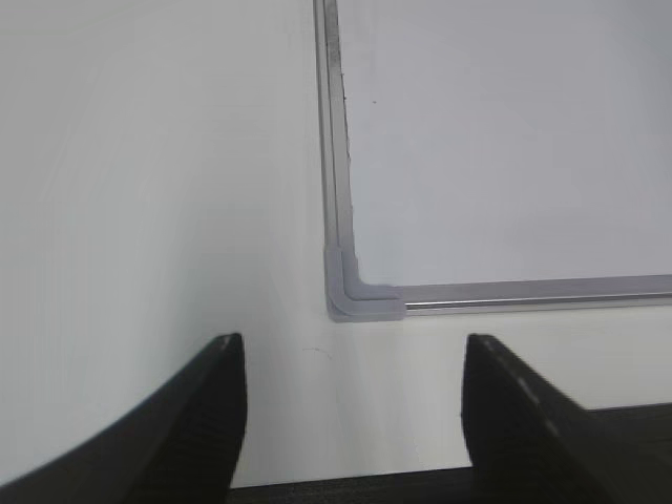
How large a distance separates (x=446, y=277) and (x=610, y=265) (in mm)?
107

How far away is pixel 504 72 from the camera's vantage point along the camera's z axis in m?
0.40

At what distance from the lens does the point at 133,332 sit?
1.042ft

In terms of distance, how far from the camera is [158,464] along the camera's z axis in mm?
70

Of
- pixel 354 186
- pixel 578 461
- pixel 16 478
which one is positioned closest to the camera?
pixel 578 461

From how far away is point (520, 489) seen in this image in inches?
3.41

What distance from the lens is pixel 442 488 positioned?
0.930ft

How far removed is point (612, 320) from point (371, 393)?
15.9 cm

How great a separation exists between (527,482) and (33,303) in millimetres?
325

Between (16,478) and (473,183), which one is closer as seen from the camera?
(16,478)

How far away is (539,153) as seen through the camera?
0.37 meters

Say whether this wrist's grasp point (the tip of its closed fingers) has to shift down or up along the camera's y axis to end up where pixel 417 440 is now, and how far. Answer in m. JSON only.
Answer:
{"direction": "down", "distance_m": 0.085}

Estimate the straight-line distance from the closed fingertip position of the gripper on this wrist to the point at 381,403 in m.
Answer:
0.20

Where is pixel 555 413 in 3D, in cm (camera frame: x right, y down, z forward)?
(3.5, 2.8, 8.3)

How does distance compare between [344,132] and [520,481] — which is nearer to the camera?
[520,481]

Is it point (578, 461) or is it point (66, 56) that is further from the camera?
point (66, 56)

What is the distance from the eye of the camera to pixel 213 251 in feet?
1.12

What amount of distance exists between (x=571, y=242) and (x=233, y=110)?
25.6 cm

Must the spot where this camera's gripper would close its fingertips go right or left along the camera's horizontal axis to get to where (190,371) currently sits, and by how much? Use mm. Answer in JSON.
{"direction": "left", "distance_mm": 30}

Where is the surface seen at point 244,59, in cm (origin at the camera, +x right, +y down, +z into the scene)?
(-7.3, -13.9, 40.9)

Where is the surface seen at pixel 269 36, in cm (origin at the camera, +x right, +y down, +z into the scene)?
(-5.4, -16.0, 41.9)

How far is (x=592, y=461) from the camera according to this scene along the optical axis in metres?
0.07

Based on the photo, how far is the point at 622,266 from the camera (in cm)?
33.7

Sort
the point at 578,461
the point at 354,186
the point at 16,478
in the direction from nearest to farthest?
the point at 578,461 → the point at 16,478 → the point at 354,186

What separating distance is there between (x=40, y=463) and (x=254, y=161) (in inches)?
8.78

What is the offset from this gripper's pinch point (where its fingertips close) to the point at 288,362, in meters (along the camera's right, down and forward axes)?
(-0.031, 0.045, 0.191)

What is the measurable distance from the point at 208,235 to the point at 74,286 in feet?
0.29
